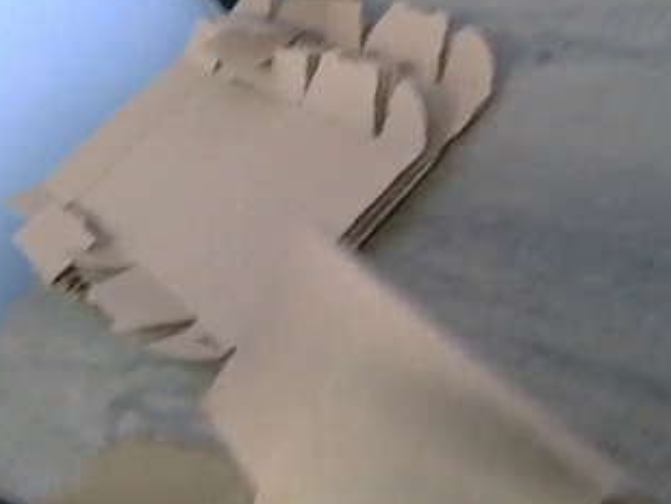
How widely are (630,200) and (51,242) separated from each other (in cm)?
42.7

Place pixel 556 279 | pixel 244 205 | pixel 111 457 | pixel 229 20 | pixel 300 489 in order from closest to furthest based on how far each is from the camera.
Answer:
pixel 300 489 → pixel 111 457 → pixel 556 279 → pixel 244 205 → pixel 229 20

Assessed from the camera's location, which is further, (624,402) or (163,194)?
(163,194)

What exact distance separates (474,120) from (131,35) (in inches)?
16.93

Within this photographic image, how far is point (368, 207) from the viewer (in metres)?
0.532

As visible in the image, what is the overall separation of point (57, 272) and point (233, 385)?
0.484m

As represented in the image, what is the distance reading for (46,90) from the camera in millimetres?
786

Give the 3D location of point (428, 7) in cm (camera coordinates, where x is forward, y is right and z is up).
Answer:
(67.1, 7.2, 19.1)

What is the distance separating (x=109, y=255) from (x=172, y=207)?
5.9 centimetres

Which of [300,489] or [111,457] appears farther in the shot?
[111,457]

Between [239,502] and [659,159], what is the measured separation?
33.2 centimetres

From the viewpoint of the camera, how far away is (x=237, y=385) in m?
0.181

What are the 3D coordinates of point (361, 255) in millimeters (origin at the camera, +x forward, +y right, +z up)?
(535, 16, -2)

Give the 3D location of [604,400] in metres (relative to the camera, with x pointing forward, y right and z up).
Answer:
(0.392, 0.122, -0.068)

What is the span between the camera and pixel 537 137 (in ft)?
1.706

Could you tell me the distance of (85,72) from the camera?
811 mm

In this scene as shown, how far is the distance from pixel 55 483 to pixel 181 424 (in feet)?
0.346

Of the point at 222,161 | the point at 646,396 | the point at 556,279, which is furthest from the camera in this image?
the point at 222,161

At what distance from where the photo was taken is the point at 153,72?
865mm

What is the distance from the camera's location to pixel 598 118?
505 millimetres

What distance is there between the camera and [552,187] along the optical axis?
0.489 meters

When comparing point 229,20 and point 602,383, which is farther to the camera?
point 229,20

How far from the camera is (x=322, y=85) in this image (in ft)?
2.051
